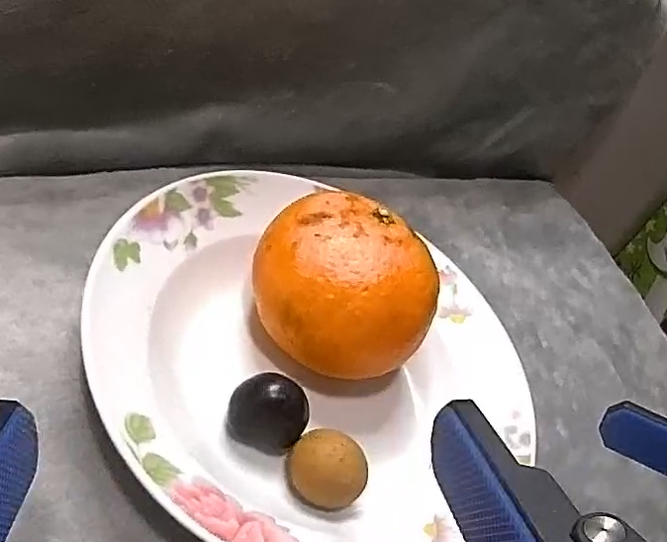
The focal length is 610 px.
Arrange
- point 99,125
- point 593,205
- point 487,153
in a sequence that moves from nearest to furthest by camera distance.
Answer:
point 99,125 → point 487,153 → point 593,205

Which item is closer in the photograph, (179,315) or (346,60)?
(179,315)

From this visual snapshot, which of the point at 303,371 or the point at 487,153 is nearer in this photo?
the point at 303,371

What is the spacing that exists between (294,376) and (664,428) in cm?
14.3

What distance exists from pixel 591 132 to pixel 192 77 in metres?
0.344

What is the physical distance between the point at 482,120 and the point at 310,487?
0.282 metres

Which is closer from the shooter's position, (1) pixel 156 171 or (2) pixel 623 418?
(2) pixel 623 418

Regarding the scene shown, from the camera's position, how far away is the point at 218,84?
10.75 inches

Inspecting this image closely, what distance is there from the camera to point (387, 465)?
225 mm

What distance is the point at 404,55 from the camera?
1.029ft

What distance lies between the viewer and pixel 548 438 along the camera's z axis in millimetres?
279

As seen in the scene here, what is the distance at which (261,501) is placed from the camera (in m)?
0.180

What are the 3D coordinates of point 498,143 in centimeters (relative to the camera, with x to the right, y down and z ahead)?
(11.8, -8.8, 41.3)

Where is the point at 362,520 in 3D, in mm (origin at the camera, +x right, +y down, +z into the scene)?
(12, 84, 194)

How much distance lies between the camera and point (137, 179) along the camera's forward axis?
0.268 meters

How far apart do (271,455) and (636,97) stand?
46.9cm

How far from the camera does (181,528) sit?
0.570 ft

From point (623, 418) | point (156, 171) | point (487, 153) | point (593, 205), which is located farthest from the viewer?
point (593, 205)

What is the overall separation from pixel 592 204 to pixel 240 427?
0.550m

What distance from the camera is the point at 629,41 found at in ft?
1.293

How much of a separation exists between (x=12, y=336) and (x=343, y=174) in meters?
0.219

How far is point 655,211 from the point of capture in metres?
0.742

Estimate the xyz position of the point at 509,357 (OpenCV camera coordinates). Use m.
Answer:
(0.078, 0.038, 0.258)
